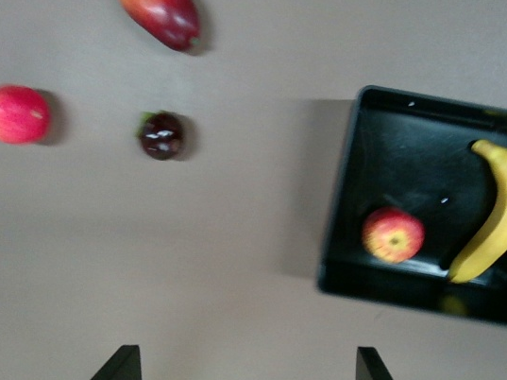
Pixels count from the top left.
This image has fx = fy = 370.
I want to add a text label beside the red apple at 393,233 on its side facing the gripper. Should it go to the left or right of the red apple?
left
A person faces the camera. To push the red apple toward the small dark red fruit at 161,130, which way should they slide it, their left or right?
right
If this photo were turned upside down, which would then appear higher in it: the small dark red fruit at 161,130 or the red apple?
the red apple
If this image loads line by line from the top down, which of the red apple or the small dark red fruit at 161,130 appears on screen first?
the small dark red fruit
